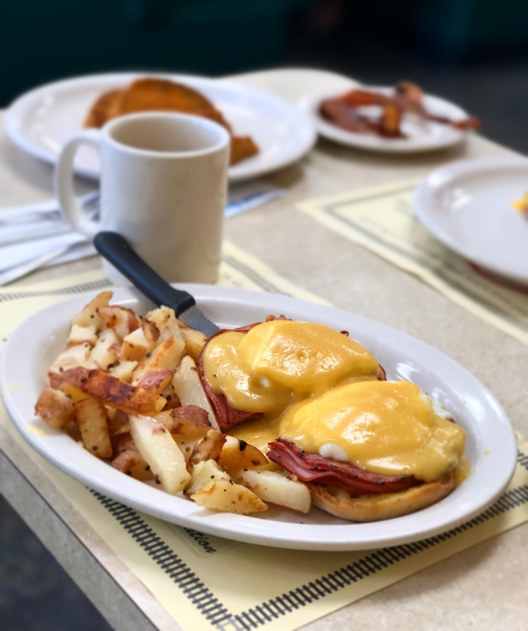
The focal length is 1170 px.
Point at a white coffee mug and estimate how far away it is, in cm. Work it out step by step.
Position in the image: (157, 190)
Opposite edges: (103, 127), (219, 265)
Span in the image = √((219 - 103)² + (265 - 127)²) = 180 px
True span ≈ 11.6 cm
Depth = focal length · true span / span in the image = 1170 · 11.6 / 180 = 75.4 cm
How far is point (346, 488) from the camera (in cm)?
56.2
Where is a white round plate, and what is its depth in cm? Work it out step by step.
Position in the image: (234, 100)
Opposite edges: (7, 113), (312, 128)
Span in the image = √((312 - 7)² + (128 - 113)²) = 305 px
True span ≈ 27.7 cm
Depth = focal length · true span / span in the image = 1170 · 27.7 / 305 = 106.3 cm
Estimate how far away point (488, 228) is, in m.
0.899
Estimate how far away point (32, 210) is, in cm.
88.6
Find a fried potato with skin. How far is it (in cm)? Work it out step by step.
Position in the image: (111, 391)
Opposite edges: (62, 376), (163, 408)
Span in the image = √((163 - 62)² + (408 - 376)²) = 106 px
True span ≈ 5.2 cm
Depth = focal length · true span / span in the image = 1170 · 5.2 / 106 = 57.4 cm
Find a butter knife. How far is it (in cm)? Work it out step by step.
Position in the image: (151, 281)
Opposite edges: (96, 235), (213, 334)
Span in the image = √((213 - 96)² + (334 - 235)²) = 153 px
True span ≈ 9.4 cm
Depth = focal length · true span / span in the image = 1170 · 9.4 / 153 = 71.9 cm
